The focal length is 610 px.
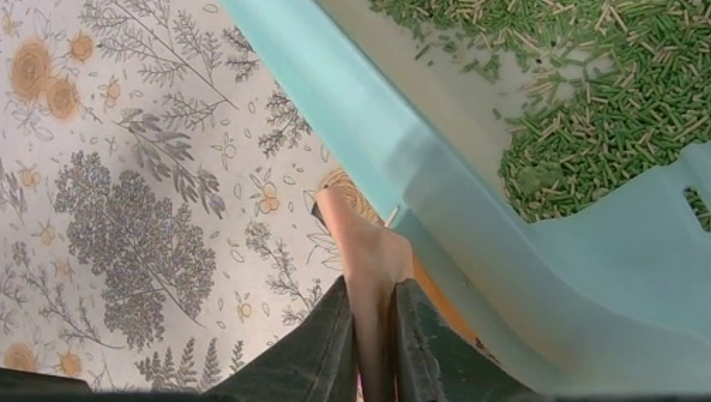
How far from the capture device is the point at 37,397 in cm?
3.5

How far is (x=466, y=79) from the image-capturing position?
0.295m

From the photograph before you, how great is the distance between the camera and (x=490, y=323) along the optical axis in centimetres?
19.6

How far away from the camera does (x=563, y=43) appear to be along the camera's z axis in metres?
0.273

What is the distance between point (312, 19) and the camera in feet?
0.593

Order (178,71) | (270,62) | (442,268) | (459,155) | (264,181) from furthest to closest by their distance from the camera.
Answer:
(178,71) > (264,181) > (270,62) > (442,268) > (459,155)

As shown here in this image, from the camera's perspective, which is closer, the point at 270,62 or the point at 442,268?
the point at 442,268

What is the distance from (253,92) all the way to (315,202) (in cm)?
7.7

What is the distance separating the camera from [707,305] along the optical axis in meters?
0.157

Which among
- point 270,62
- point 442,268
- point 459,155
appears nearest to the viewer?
point 459,155

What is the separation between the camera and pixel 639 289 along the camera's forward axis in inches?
6.50

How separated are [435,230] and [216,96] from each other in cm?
22.0

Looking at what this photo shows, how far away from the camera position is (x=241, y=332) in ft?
1.189

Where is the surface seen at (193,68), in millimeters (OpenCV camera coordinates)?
(-99, -81, 380)

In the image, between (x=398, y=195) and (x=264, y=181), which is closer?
(x=398, y=195)

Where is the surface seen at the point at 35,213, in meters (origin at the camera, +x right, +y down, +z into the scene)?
(-0.231, 0.009, 0.449)

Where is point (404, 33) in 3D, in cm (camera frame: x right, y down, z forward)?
(2.5, -8.5, 31.1)

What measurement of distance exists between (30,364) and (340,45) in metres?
0.396

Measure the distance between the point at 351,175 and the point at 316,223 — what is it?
0.120 m

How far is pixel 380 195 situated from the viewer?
216 millimetres

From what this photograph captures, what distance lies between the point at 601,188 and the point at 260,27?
0.504 ft

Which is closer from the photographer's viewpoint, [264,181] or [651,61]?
[651,61]

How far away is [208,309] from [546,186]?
0.715 ft
